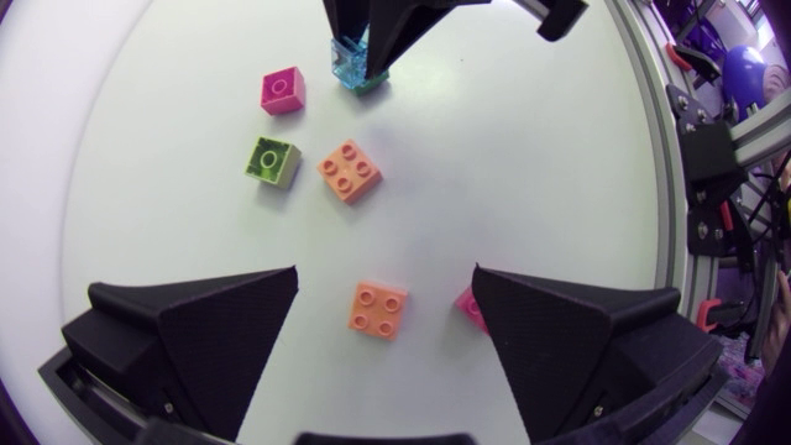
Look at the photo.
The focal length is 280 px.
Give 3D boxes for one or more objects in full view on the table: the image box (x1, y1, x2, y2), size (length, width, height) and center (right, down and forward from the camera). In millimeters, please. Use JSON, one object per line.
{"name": "orange toy brick", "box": [318, 140, 382, 204], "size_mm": [32, 30, 23], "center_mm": [-30, -32, 185]}
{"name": "green toy brick", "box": [246, 137, 302, 189], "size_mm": [35, 31, 22], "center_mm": [-89, -43, 191]}
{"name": "pink toy brick", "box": [261, 67, 305, 115], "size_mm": [35, 35, 23], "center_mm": [-90, -105, 199]}

